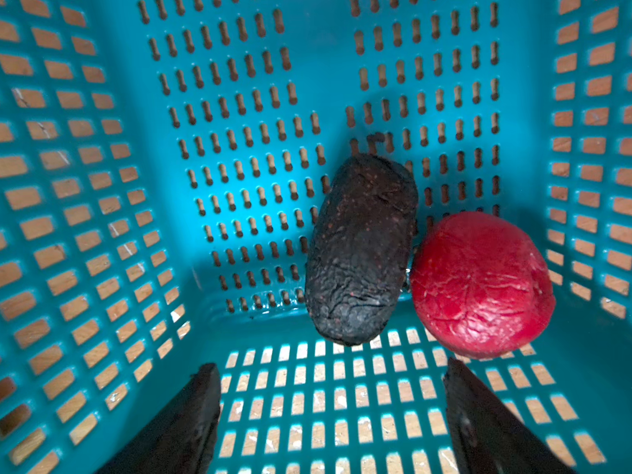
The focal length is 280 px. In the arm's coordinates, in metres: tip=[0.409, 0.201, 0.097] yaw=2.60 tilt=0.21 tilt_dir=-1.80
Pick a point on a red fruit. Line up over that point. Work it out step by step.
Red fruit: pixel (481, 287)
Spot straight below the gripper: (335, 317)
Gap right in the image ≈ 0.059 m
Gap up in the image ≈ 0.018 m
Image right, in the arm's axes = (cos(yaw), sin(yaw)) = (cos(2.60), sin(2.60)) = (-0.857, 0.516)
Image up, in the arm's axes = (-sin(yaw), cos(yaw)) = (-0.516, -0.857)
Move = gap right * image right + gap up * image up = 0.059 * (-0.857, 0.516) + 0.018 * (-0.516, -0.857) = (-0.060, 0.015) m
New position = tip + move = (0.409, 0.201) + (-0.060, 0.015) = (0.349, 0.216) m
Length of the move = sqrt((-0.060)^2 + 0.015^2) = 0.062 m
Lined up already (within 0.02 m)? 0.062 >= 0.02, so no
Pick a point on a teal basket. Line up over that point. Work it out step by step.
Teal basket: pixel (158, 107)
Spot straight below the gripper: (335, 317)
Gap right in the image ≈ -0.093 m
Gap up in the image ≈ 0.085 m
Image right, in the arm's axes = (cos(yaw), sin(yaw)) = (cos(2.60), sin(2.60)) = (-0.857, 0.516)
Image up, in the arm's axes = (-sin(yaw), cos(yaw)) = (-0.516, -0.857)
Move = gap right * image right + gap up * image up = -0.093 * (-0.857, 0.516) + 0.085 * (-0.516, -0.857) = (0.036, -0.121) m
New position = tip + move = (0.409, 0.201) + (0.036, -0.121) = (0.445, 0.080) m
Length of the move = sqrt(0.036^2 + (-0.121)^2) = 0.126 m
Lined up already (within 0.02 m)? 0.126 >= 0.02, so no
